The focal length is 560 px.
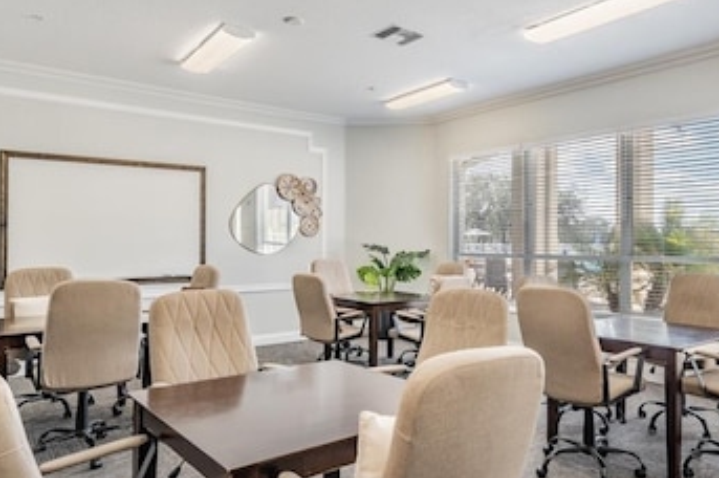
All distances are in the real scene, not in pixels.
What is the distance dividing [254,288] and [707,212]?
474 centimetres

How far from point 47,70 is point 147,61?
3.34ft

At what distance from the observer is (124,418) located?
13.6 feet

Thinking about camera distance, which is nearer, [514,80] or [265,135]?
[514,80]

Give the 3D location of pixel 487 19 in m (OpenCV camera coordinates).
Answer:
(0.91, -1.52, 3.90)

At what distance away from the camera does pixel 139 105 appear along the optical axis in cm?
601

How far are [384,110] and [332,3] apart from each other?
2930mm

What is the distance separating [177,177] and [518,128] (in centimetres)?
364

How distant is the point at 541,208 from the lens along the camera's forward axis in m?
5.75

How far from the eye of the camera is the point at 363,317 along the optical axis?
16.8 ft

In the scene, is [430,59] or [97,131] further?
[97,131]

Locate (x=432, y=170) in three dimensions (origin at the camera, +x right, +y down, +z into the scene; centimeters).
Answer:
(95, -84, 700)

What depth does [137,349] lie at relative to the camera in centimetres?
349

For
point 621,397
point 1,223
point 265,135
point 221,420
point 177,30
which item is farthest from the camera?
point 265,135

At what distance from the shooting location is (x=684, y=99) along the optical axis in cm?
441

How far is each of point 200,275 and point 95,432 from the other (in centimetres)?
190

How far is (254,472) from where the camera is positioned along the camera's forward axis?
1401 millimetres

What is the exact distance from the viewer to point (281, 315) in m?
6.86

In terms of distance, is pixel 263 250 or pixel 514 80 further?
pixel 263 250

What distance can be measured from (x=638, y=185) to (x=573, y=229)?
80 centimetres

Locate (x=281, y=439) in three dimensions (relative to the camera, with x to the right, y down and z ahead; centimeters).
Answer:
(-20, 56, 158)

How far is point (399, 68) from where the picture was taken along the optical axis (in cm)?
509

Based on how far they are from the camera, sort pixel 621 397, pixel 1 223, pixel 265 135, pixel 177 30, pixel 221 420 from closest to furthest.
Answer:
pixel 221 420
pixel 621 397
pixel 177 30
pixel 1 223
pixel 265 135
